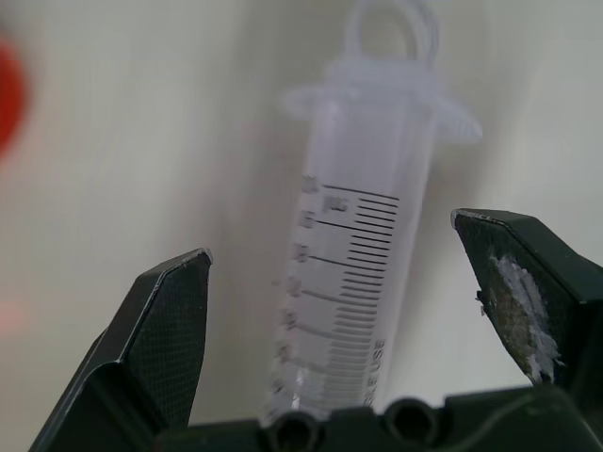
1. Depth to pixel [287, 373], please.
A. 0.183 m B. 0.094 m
B. 0.094 m
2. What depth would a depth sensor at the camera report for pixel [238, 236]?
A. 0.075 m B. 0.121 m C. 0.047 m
B. 0.121 m
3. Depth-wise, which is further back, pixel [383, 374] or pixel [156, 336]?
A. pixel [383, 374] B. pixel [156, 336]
A. pixel [383, 374]
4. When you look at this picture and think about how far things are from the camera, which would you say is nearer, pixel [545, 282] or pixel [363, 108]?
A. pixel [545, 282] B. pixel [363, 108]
A. pixel [545, 282]
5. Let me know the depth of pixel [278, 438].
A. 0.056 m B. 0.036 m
A. 0.056 m
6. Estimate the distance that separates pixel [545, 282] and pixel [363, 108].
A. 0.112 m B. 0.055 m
B. 0.055 m
